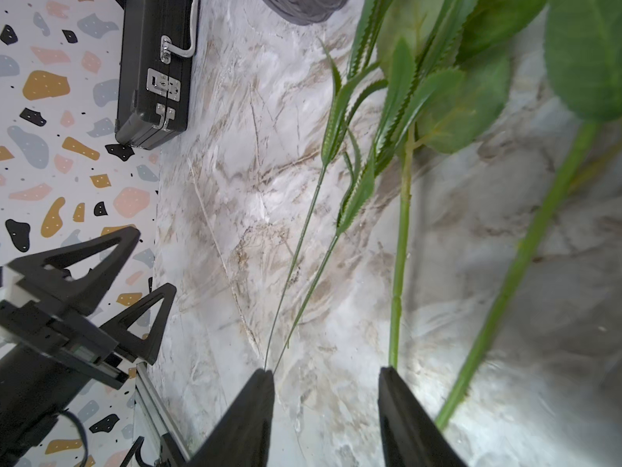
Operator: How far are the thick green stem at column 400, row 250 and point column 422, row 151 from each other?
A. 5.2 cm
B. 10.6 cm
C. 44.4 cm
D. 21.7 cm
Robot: A
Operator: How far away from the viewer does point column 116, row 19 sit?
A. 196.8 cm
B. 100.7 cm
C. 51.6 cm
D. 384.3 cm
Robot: C
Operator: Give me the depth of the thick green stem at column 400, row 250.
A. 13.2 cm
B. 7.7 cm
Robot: A
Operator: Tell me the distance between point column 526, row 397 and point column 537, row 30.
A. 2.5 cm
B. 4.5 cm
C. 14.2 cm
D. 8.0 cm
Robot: C
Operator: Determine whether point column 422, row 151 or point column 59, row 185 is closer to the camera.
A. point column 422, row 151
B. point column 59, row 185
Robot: A
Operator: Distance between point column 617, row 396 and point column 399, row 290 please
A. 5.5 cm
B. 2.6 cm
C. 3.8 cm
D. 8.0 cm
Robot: D
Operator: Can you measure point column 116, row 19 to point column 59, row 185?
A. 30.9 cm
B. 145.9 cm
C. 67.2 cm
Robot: A
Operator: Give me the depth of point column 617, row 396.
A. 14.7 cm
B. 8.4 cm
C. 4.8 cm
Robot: B
